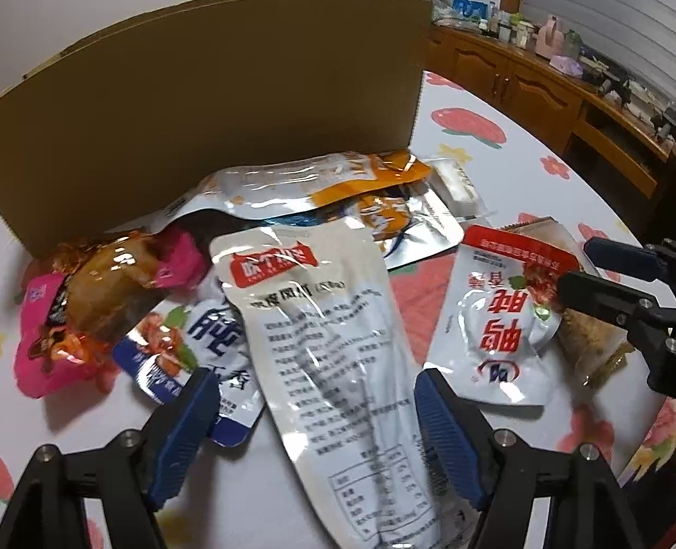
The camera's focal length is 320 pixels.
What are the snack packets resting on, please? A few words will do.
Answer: a patterned tablecloth
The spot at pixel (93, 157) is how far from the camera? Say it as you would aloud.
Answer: One hundred thirty-five millimetres.
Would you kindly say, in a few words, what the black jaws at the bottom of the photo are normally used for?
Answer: gripping and picking up objects
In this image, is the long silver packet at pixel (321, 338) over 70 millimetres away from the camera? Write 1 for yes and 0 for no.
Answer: 1
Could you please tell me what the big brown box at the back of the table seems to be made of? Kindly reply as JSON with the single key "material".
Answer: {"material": "cardboard"}
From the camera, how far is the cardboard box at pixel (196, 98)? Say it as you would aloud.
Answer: One hundred forty-two millimetres.
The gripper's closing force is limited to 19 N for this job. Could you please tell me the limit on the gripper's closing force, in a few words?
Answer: 19 N
